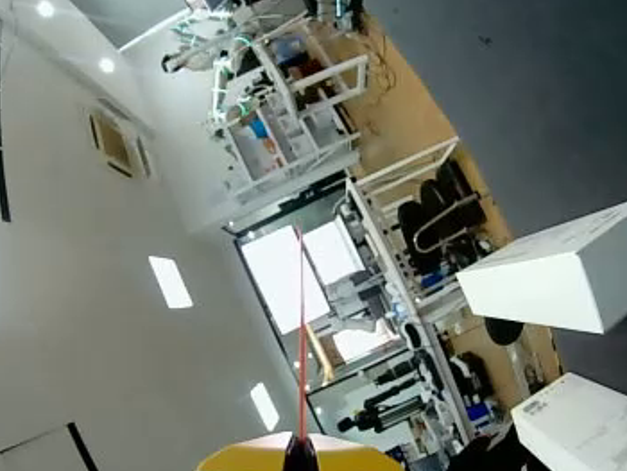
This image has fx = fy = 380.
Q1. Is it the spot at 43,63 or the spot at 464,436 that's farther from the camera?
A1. The spot at 43,63 is deeper.

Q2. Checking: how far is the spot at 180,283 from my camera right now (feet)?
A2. Depth: 13.1 ft.

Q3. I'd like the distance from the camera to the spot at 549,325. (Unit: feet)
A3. The camera is 0.9 ft from the spot at 549,325.

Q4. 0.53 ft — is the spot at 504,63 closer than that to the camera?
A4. no

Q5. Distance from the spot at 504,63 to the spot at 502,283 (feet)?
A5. The distance is about 0.7 ft.

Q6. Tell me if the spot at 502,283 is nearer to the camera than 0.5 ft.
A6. no

